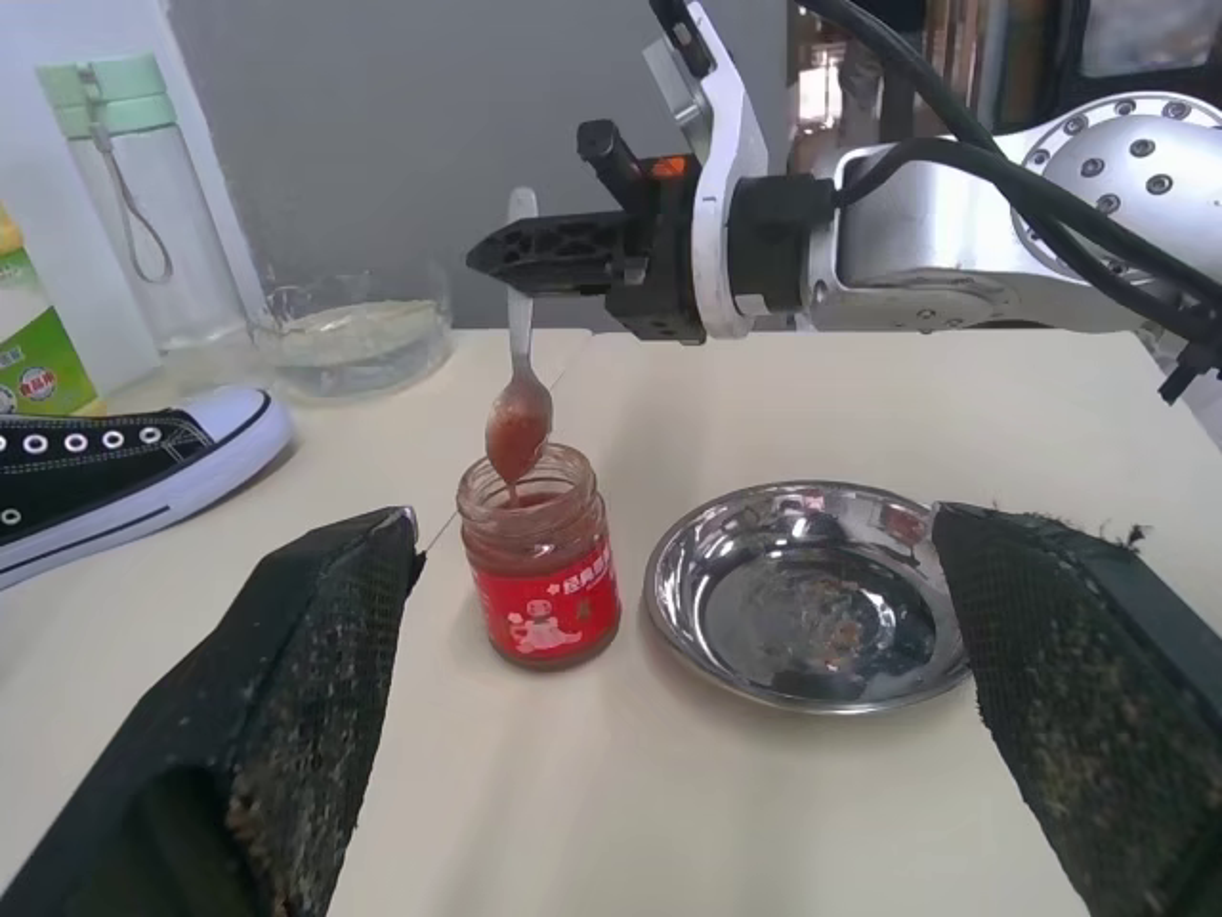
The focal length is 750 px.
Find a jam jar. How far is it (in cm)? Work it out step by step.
Position in the image: (537, 543)
Opposite edges: (474, 574), (608, 543)
Apparent size = sqrt((608 - 474)^2 + (574 - 543)^2) = 138 px
Physical size: about 5.3 cm
Depth = focal length * physical size / apparent size = 750 * 5.3 / 138 = 28.8 cm
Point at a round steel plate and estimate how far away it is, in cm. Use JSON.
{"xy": [799, 591], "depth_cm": 32.0}
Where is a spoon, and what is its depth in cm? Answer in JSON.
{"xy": [516, 434], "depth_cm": 27.7}
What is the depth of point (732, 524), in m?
0.343
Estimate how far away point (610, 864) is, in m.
0.235
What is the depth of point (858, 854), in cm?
22.7
